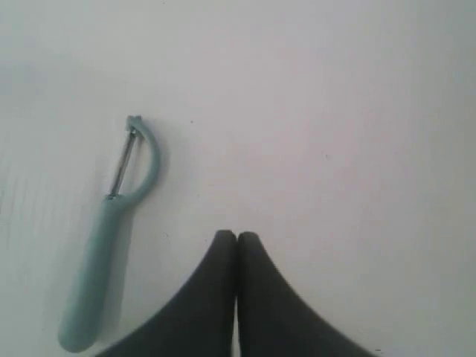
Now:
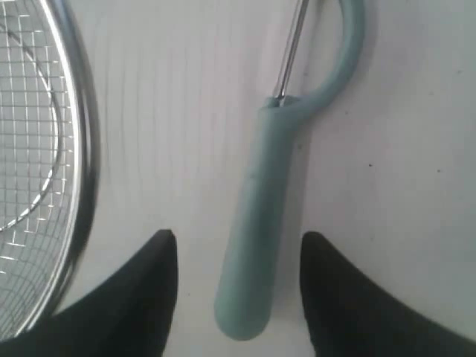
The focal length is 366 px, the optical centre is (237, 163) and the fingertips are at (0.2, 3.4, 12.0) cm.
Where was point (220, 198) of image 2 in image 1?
[71, 254]
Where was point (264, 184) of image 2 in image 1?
[100, 244]
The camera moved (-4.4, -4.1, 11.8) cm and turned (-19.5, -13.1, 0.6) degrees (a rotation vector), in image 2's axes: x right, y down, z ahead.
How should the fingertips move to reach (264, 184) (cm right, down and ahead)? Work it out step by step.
In image 1: (100, 244)
Lens distortion: small
Corrected for the turn = (100, 244) rotated by (19.5, 13.1, -0.6) degrees = (192, 117)
Parallax in x = 192 − 264 = -72 px
Pixels from centre = 192 − 237 = -45 px
Depth = (focal length × move right − pixels from centre × move ahead) / parallax = (366 × (-4.4) − (-45) × 11.8) / (-72) = (-1610.4 − (-531)) / (-72) = -1079.4 / (-72) = 15.0 cm
Right of the camera = (x − centre x) × depth / focal length = (264 − 237) × 15.0 / 366 = 1.1 cm
Down from the camera = (y − centre y) × depth / focal length = (184 − 163) × 15.0 / 366 = 0.9 cm
Offset = (right, down, depth) − fingertips = (1.1, 0.9, 15.0) − (0.2, 3.4, 12.0) = (0.9, -2.5, 3.0) cm
Is that point where the fingertips would close? no
